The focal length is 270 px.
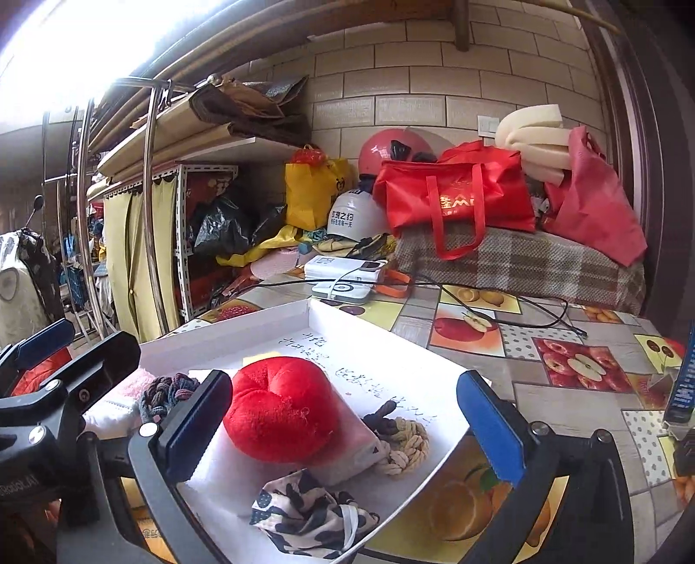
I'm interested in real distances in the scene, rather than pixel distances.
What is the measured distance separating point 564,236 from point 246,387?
74.4cm

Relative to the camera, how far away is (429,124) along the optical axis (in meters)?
0.798

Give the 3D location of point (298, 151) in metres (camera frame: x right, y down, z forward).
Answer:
(-0.145, -0.452, 0.754)

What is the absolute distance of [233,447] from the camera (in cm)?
12.8

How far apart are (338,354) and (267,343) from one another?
0.088 metres

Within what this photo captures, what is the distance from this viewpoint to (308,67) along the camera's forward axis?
0.873 m

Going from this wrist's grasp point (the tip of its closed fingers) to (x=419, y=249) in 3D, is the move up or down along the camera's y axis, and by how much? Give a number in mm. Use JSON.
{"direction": "up", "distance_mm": 149}

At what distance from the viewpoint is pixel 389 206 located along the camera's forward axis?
0.648 m

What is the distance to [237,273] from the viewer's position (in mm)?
1031

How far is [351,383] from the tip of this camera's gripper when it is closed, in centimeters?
13.1

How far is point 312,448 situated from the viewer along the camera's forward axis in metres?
0.113

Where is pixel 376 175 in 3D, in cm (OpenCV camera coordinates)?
(9.4, -34.2, 71.7)

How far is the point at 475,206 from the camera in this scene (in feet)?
1.682

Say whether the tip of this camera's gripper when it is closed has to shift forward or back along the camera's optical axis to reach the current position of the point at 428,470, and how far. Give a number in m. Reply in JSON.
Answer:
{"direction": "forward", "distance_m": 0.023}

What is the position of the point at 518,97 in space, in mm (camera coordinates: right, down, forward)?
(634, -718, 615)

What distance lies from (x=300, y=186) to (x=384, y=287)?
1.584ft

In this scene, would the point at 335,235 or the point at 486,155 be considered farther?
the point at 335,235

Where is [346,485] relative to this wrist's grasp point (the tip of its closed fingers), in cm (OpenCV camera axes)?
(0.1, 8.8, 1.3)

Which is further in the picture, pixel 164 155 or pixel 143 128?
pixel 164 155

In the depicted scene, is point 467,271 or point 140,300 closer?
point 467,271

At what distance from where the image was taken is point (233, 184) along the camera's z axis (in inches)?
36.82

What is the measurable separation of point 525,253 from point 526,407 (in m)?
0.458

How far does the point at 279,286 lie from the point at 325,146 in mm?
774

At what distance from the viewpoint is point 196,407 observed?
78 mm

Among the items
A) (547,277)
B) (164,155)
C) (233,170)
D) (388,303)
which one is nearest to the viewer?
(388,303)

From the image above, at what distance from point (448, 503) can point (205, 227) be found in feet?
3.240

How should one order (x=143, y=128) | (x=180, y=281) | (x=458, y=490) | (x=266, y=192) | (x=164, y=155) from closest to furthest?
(x=458, y=490), (x=143, y=128), (x=164, y=155), (x=180, y=281), (x=266, y=192)
